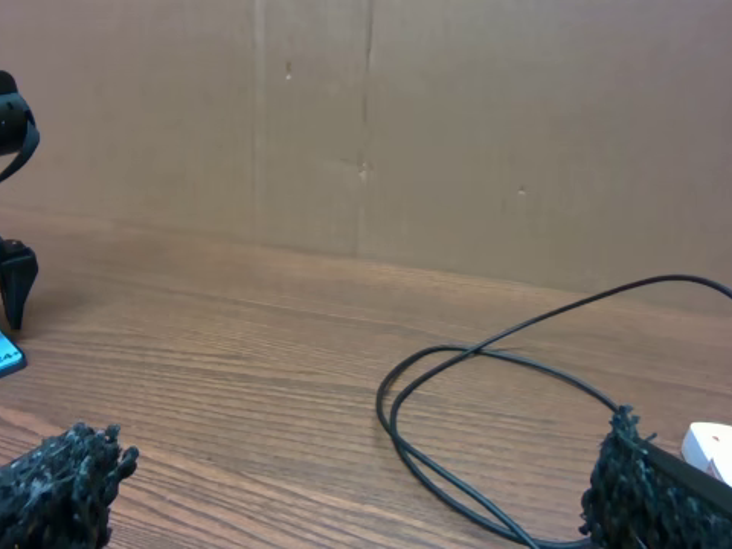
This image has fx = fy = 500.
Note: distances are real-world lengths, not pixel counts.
| the spot at pixel x=290, y=95 / the spot at pixel x=661, y=490 distance | 60.5 cm. |
| the spot at pixel x=661, y=490 depth estimate | 7.6 cm. |
| the spot at pixel x=290, y=95 z-depth | 60.7 cm. |
| the spot at pixel x=26, y=485 or the spot at pixel x=173, y=333 nearer camera | The spot at pixel x=26, y=485. |
